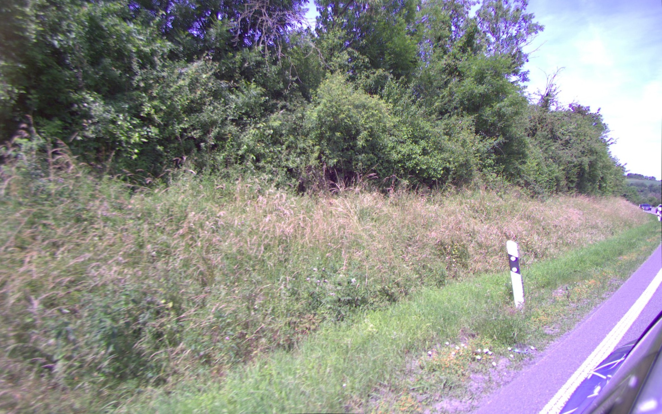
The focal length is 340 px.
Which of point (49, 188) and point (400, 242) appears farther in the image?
point (400, 242)

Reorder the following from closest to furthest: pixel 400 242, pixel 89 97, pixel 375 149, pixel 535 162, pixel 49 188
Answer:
pixel 49 188 → pixel 89 97 → pixel 400 242 → pixel 375 149 → pixel 535 162

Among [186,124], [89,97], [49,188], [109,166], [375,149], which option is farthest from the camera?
[375,149]

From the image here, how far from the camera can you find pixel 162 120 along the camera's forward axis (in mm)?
6152

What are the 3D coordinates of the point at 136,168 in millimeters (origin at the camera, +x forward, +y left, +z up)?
(5963, 3316, 571)

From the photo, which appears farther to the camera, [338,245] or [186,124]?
[186,124]

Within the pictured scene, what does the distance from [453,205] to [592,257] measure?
3.78 m

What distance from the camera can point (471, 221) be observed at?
32.8ft

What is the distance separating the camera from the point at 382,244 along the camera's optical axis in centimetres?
624

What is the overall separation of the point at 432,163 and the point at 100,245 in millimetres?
9579

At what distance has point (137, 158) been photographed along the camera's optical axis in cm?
587

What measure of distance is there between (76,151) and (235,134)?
2915 mm

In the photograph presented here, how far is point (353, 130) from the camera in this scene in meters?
8.80

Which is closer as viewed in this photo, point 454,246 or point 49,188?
point 49,188

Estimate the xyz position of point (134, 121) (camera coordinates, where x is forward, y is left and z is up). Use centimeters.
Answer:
(634, 357, 146)

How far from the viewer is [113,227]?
3.68 m

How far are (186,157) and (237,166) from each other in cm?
96

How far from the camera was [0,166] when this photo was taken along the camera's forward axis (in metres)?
3.97

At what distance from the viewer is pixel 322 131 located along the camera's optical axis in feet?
27.5

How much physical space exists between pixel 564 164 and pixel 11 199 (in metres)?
25.6

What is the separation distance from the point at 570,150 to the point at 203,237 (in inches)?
1061

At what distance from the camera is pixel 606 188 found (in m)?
34.2

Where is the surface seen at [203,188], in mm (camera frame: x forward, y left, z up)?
(6181, 2230, 248)
